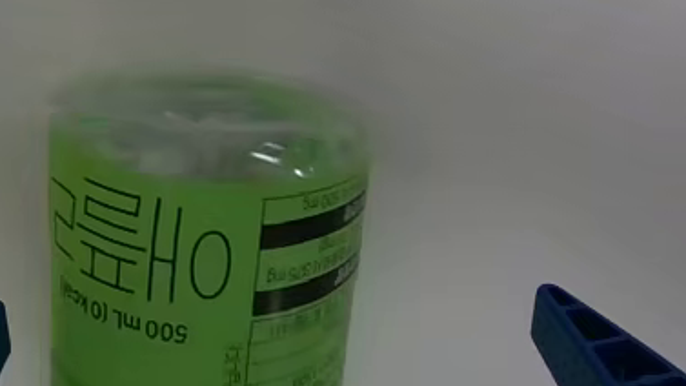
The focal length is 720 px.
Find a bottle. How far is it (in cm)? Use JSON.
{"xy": [202, 274], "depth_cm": 11.7}
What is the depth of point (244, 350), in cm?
12.2
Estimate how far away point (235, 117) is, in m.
0.175
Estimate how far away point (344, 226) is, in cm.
13.0
